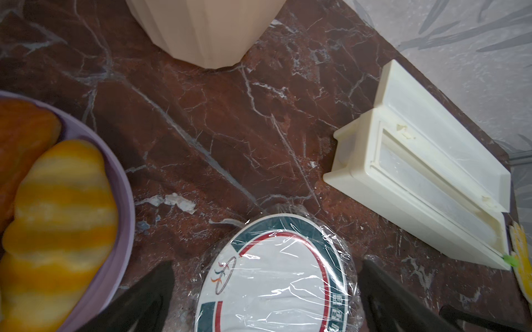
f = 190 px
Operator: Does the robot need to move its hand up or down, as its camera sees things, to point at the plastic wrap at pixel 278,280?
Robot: down
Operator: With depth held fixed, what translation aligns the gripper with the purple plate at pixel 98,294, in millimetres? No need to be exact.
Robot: 125 mm left, 56 mm down
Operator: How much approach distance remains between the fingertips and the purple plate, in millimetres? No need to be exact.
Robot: about 21 mm
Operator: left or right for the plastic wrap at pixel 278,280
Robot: right
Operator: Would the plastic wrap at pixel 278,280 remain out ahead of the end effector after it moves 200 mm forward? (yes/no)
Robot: no
